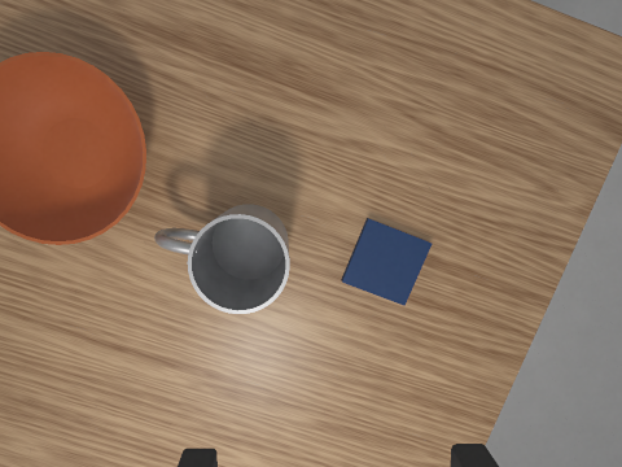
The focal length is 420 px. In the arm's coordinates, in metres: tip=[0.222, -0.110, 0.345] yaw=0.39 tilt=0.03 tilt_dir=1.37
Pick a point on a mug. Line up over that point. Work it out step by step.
Mug: pixel (235, 258)
Where the gripper would land: (297, 248)
Gap right in the image ≈ -0.061 m
Gap up in the image ≈ -0.009 m
Image right, in the arm's axes = (cos(yaw), sin(yaw)) = (cos(0.39), sin(0.39)) = (0.925, 0.380)
Image up, in the arm's axes = (-sin(yaw), cos(yaw)) = (-0.380, 0.925)
Move = gap right · image right + gap up · image up = -0.061 · (0.925, 0.380) + (-0.009) · (-0.380, 0.925) = (-0.053, -0.032) m
New position = tip + move = (0.222, -0.110) + (-0.053, -0.032) = (0.169, -0.142) m
Distance to move = √((-0.053)² + (-0.032)²) = 0.062 m
Lined up before moving (within 0.02 m)? 0.062 ≥ 0.02, so no
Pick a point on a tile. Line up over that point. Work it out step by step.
Tile: pixel (385, 261)
Where the gripper would land: (297, 248)
Gap right in the image ≈ 0.083 m
Gap up in the image ≈ -0.013 m
Image right, in the arm's axes = (cos(yaw), sin(yaw)) = (cos(0.39), sin(0.39)) = (0.925, 0.380)
Image up, in the arm's axes = (-sin(yaw), cos(yaw)) = (-0.380, 0.925)
Move = gap right · image right + gap up · image up = 0.083 · (0.925, 0.380) + (-0.013) · (-0.380, 0.925) = (0.082, 0.020) m
New position = tip + move = (0.222, -0.110) + (0.082, 0.020) = (0.304, -0.090) m
Distance to move = √(0.082² + 0.020²) = 0.084 m
Lined up before moving (within 0.02 m)? 0.084 ≥ 0.02, so no
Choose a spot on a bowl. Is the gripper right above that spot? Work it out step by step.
Bowl: pixel (49, 148)
Where the gripper would land: (297, 248)
Gap right in the image ≈ -0.227 m
Gap up in the image ≈ 0.099 m
Image right, in the arm's axes = (cos(yaw), sin(yaw)) = (cos(0.39), sin(0.39)) = (0.925, 0.380)
Image up, in the arm's axes = (-sin(yaw), cos(yaw)) = (-0.380, 0.925)
Move = gap right · image right + gap up · image up = -0.227 · (0.925, 0.380) + 0.099 · (-0.380, 0.925) = (-0.248, 0.005) m
New position = tip + move = (0.222, -0.110) + (-0.248, 0.005) = (-0.026, -0.105) m
Distance to move = √((-0.248)² + 0.005²) = 0.248 m
Lined up (within 0.02 m)? 0.248 ≥ 0.02, so no
